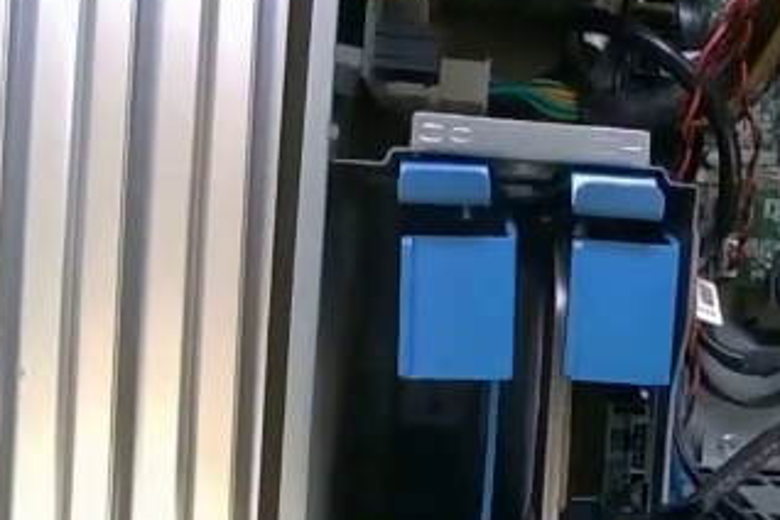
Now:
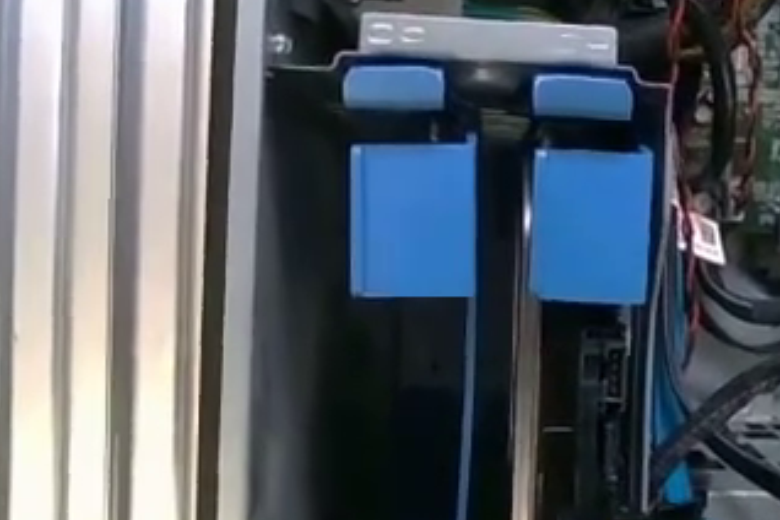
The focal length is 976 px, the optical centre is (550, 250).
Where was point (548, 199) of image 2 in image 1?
[583, 289]
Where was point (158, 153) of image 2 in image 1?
[170, 195]
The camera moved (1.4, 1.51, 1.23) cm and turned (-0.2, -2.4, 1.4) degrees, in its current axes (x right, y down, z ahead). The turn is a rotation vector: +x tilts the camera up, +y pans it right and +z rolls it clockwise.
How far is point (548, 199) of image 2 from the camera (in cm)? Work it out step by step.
Same point in image 1: (583, 289)
Lens distortion: small
Corrected for the turn = (583, 289) rotated by (0.2, 2.4, -1.4) degrees = (625, 284)
Disparity in y = 284 - 199 = 85 px
Pixels from centre = 284 - 250 = 34 px
Depth = (focal length · move down - pixels from centre · move ahead) / disparity = (976 · 1.51 - 34 · 1.23) / 85 = (1473.76 - 41.82) / 85 = 1431.94 / 85 = 16.8 cm
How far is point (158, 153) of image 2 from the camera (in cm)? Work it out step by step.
Same point in image 1: (170, 195)
Lens distortion: small
Corrected for the turn = (170, 195) rotated by (0.2, 2.4, -1.4) degrees = (215, 201)
Disparity in x = 215 - 158 = 57 px
Pixels from centre = 215 - 550 = -335 px
Depth = (focal length · move right - pixels from centre · move ahead) / disparity = (976 · 1.4 - (-335) · 1.23) / 57 = (1366.4 - (-412.05)) / 57 = 1778.45 / 57 = 31.2 cm
